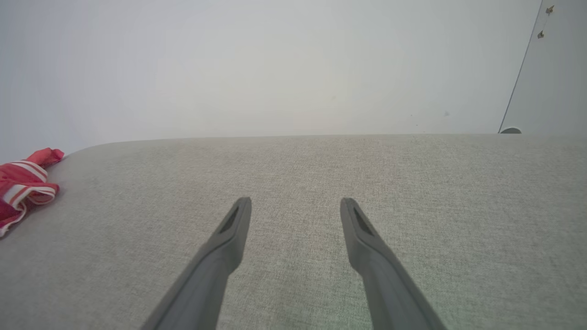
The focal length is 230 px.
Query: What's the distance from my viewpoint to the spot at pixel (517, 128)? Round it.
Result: The spot at pixel (517, 128) sits about 19 in away.
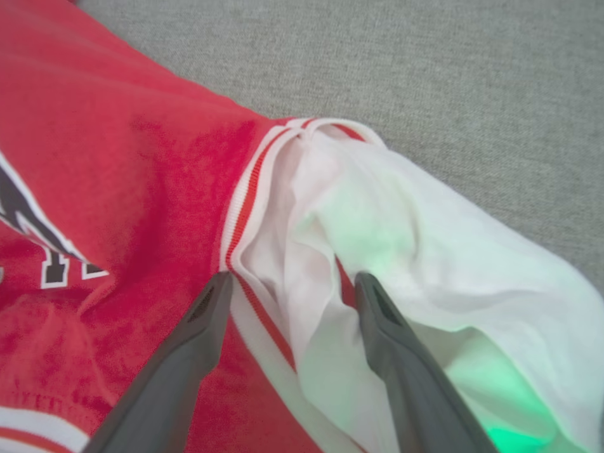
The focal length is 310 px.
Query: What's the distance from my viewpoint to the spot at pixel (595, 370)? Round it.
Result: The spot at pixel (595, 370) sits about 4 in away.
